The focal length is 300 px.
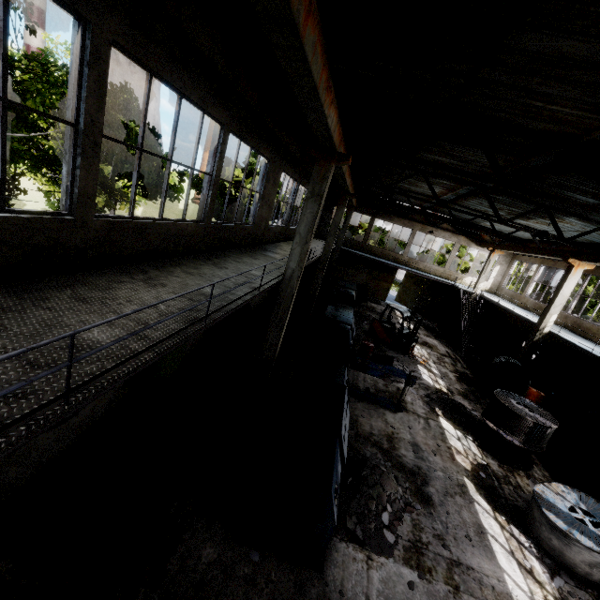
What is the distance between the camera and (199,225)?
8.35 meters

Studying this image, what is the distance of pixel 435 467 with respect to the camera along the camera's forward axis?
30.5ft

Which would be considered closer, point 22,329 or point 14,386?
point 14,386

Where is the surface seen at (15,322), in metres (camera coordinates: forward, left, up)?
(3.31, 3.14, -0.25)

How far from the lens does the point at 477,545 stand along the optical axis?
714 cm

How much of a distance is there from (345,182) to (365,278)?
18410 mm

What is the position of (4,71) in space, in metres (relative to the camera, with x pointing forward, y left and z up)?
(3.38, 3.33, 2.57)

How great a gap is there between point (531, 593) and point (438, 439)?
14.9 feet

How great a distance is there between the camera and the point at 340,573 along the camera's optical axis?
5.70 m

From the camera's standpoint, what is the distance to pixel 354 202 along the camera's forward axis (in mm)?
24703

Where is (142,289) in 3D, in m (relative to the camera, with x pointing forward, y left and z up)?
(5.22, 2.75, 0.19)

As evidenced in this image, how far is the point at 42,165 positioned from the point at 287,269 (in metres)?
14.9

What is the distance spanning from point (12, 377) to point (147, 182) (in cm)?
1613

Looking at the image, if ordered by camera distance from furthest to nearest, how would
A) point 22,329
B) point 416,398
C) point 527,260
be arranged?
1. point 527,260
2. point 416,398
3. point 22,329

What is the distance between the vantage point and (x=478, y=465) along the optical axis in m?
10.0

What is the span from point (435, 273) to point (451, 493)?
2143cm

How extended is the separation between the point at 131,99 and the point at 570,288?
84.7ft

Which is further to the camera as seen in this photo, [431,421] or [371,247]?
[371,247]

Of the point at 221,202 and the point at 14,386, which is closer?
the point at 14,386

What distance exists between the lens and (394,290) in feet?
138

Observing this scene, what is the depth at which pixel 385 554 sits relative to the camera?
628 centimetres

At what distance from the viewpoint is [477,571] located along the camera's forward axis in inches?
257

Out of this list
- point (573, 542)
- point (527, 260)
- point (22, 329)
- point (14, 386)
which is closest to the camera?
point (14, 386)
